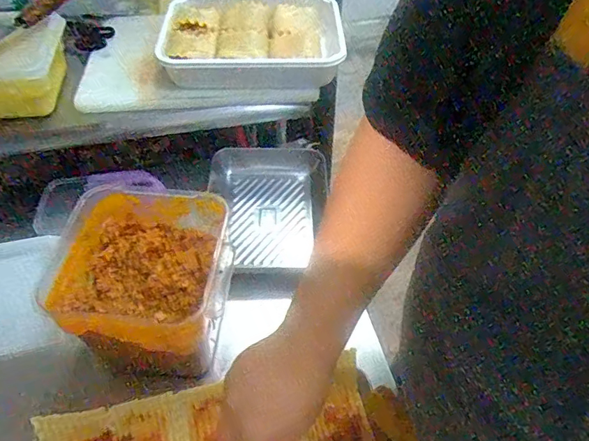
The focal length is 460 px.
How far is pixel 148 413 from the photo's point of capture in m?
0.528

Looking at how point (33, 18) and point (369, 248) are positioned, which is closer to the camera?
point (369, 248)

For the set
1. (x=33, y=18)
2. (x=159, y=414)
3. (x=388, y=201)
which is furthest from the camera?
(x=33, y=18)

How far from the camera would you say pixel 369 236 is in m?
0.413

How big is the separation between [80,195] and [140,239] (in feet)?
0.886

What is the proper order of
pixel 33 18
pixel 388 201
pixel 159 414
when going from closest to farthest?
pixel 388 201 < pixel 159 414 < pixel 33 18

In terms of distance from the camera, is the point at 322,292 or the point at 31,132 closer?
the point at 322,292

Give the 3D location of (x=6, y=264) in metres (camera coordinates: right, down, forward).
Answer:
(-0.409, 0.063, 0.655)

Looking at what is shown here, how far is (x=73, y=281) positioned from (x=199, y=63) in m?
0.358

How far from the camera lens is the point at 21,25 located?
2.125 ft

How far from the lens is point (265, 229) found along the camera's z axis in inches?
28.54

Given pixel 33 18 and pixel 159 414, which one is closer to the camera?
pixel 159 414

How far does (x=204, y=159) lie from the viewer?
759mm

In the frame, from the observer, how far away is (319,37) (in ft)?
2.391

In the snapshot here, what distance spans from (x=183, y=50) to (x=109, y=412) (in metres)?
0.499

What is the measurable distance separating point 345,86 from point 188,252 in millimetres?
380

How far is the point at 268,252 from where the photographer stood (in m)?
0.699

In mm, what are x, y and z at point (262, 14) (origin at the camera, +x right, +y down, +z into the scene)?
(-53, -344, 769)

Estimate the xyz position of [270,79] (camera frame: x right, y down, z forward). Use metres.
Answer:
(-0.037, -0.215, 0.704)

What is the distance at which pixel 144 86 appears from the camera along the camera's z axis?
0.702m

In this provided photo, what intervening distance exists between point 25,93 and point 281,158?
38.9 cm

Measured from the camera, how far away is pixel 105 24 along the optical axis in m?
0.804

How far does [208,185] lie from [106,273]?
285 millimetres
